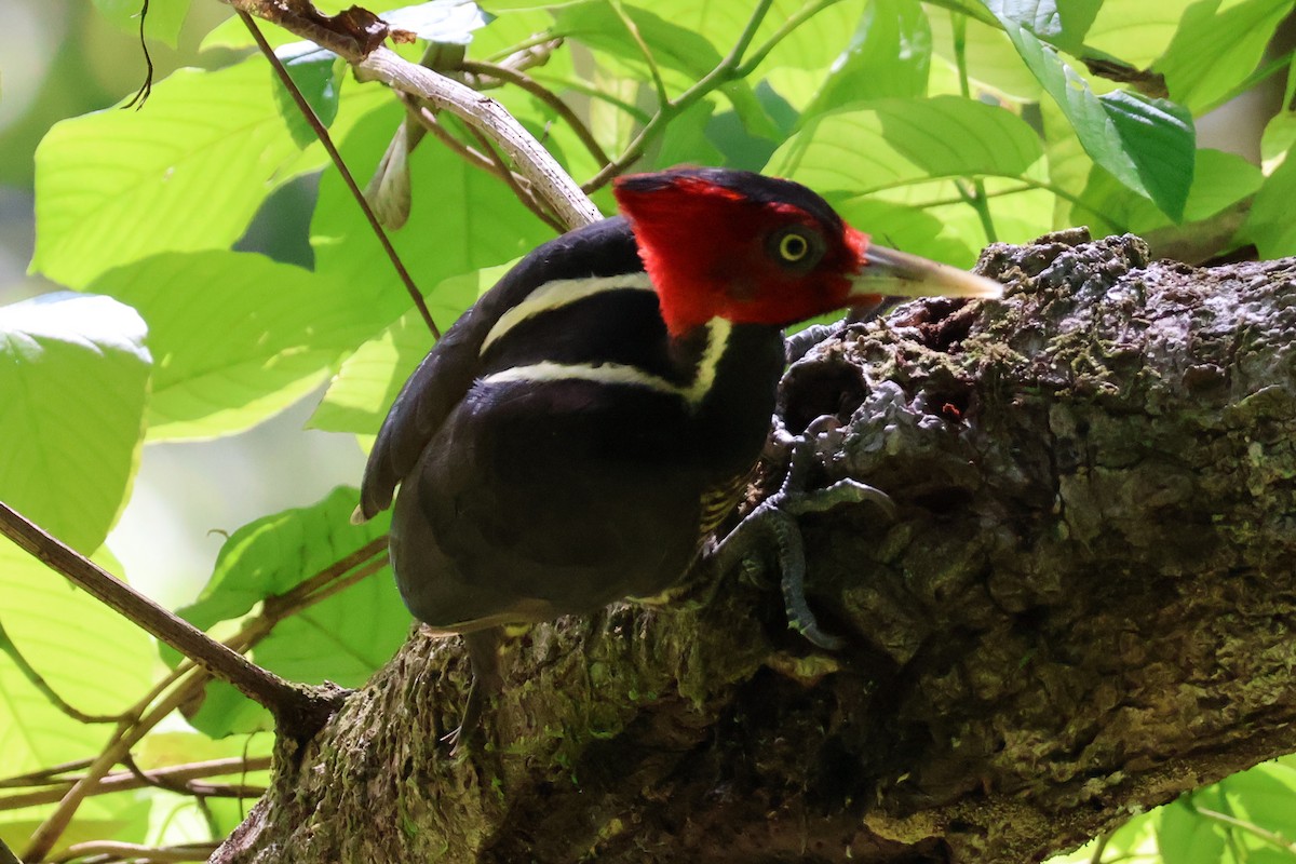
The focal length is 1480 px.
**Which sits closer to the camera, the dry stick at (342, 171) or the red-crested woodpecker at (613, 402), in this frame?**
The red-crested woodpecker

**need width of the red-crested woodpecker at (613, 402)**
Around 0.112 meters

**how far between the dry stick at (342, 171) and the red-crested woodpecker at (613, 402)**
Around 0.290 meters

